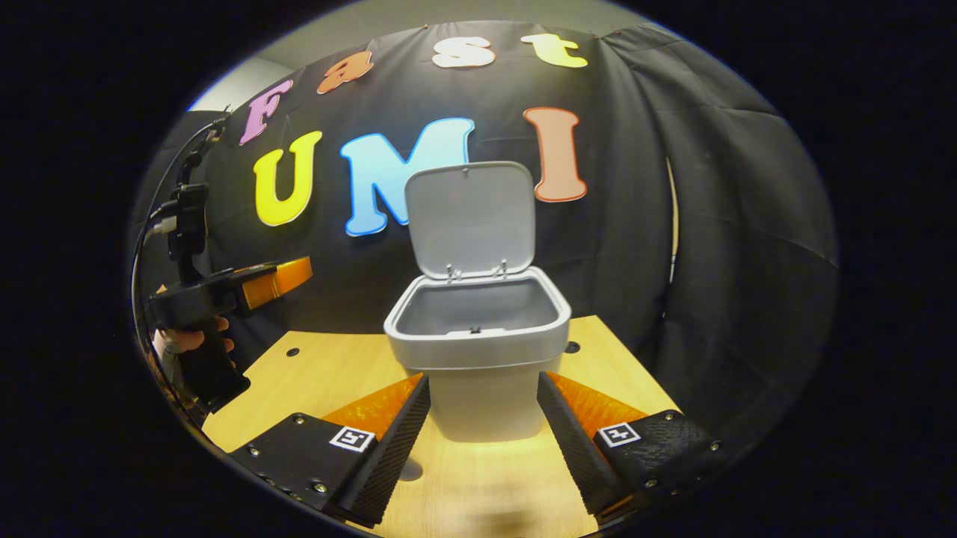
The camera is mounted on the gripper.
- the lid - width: 20 centimetres
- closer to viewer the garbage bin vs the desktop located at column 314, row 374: the garbage bin
